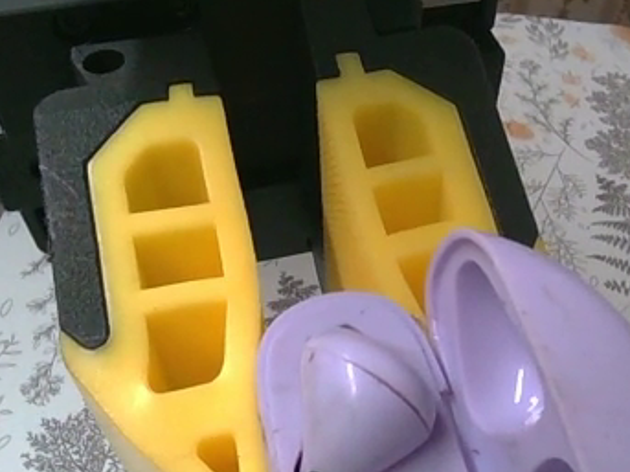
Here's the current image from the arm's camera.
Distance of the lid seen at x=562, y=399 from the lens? approx. 61 mm
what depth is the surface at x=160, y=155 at approx. 102 mm
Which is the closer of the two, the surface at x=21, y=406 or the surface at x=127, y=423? the surface at x=127, y=423
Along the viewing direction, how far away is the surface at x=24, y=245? approx. 396 mm
